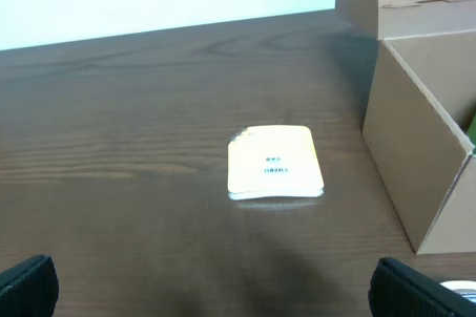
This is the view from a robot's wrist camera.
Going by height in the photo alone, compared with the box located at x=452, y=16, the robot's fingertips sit lower.
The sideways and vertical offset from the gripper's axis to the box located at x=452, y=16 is 219 millimeters to the right and 50 millimeters up.
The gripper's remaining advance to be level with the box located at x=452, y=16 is 261 millimeters.
